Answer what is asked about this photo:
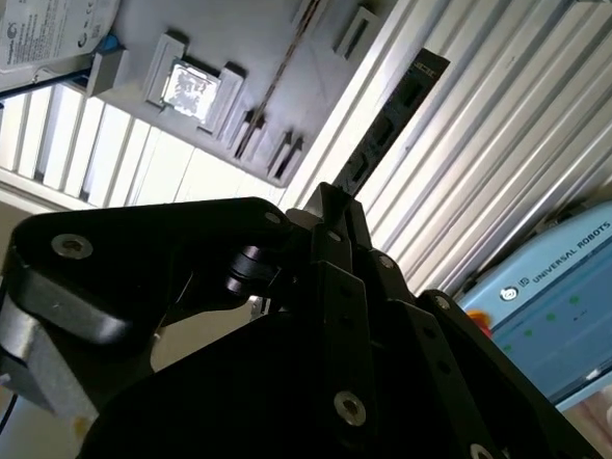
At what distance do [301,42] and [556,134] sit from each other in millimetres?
227

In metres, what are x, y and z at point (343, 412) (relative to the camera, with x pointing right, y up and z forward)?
(0.006, -0.027, 0.061)

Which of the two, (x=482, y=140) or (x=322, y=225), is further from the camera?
(x=482, y=140)

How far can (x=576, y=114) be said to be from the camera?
1.094 feet

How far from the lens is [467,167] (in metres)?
0.36

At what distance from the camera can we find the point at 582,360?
441 mm

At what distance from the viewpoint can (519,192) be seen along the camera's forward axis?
37.1 cm

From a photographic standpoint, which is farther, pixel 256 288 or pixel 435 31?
pixel 435 31

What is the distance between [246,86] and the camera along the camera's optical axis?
31.8 centimetres

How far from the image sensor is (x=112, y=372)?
0.07 meters

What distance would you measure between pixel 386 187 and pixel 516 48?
14.9 cm

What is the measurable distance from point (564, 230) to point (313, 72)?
0.838ft

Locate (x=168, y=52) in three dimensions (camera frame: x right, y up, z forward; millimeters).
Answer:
(-100, 129, 299)

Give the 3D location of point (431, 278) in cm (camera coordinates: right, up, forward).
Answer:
(13.0, -5.1, 42.3)

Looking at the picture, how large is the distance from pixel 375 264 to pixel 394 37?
24.8 centimetres

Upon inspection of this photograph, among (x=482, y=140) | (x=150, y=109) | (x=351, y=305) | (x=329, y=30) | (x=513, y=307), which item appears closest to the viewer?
(x=351, y=305)

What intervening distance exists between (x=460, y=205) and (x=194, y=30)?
10.57 inches

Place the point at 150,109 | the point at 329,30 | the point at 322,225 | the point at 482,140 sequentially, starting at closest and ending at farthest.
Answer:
the point at 322,225, the point at 329,30, the point at 150,109, the point at 482,140

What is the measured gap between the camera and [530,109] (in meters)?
0.33

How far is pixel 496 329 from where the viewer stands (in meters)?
0.41

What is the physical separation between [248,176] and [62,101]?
0.524 feet

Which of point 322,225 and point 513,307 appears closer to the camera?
point 322,225

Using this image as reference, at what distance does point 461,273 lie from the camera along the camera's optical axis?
41.9cm
